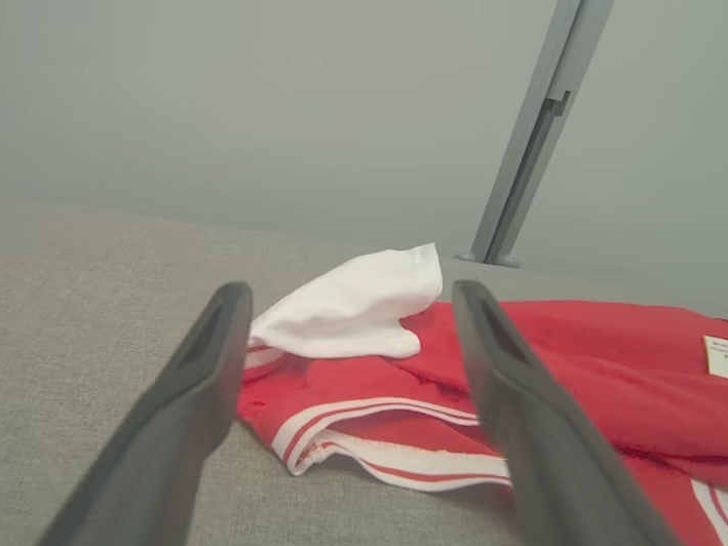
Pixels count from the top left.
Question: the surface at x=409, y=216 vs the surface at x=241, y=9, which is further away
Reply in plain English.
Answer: My answer is the surface at x=409, y=216.

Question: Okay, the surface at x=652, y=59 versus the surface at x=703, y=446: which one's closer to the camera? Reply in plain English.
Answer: The surface at x=703, y=446, it seems.

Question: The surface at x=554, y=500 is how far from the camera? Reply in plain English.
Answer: Looks like 2.5 inches.

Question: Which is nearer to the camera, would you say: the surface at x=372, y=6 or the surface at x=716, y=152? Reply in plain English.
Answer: The closer one is the surface at x=372, y=6.

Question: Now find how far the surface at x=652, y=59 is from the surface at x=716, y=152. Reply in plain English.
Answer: About 7.4 inches, straight-line.

